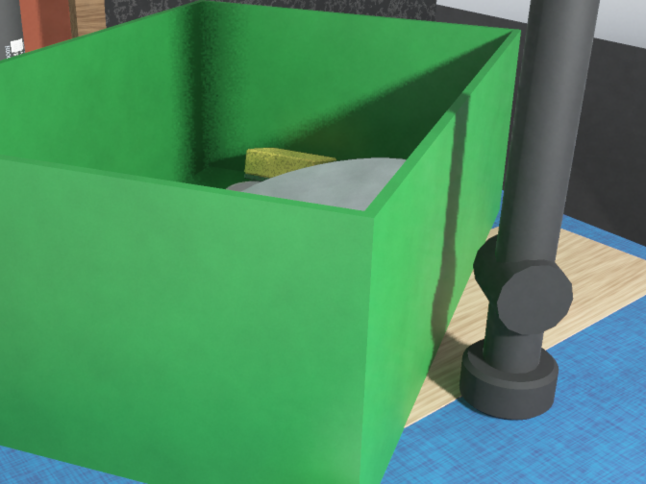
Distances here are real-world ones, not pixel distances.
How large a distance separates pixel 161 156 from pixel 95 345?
51.7cm

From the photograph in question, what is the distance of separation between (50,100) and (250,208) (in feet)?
1.38

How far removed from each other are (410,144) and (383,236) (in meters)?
0.60

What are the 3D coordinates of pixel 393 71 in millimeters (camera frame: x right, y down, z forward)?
(85, -204, 1040)

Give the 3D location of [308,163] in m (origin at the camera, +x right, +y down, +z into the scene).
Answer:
(-0.018, -0.093, 1.030)

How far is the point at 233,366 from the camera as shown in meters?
0.53

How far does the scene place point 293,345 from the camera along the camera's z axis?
510 mm

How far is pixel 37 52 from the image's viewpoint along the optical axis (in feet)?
2.61

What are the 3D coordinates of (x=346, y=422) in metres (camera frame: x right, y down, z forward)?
(0.014, 0.107, 0.519)

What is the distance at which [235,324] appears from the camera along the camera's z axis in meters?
0.52

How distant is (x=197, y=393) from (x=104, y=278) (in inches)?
3.61

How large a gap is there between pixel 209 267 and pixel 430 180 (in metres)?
0.17

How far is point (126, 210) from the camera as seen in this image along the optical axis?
1.682 feet

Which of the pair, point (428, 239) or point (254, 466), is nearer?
point (254, 466)

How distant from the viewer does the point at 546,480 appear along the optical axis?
1.989 ft

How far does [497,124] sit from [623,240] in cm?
22.0

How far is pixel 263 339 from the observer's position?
516mm

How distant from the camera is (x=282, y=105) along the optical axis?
3.627ft

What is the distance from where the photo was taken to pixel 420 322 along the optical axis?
2.139 feet
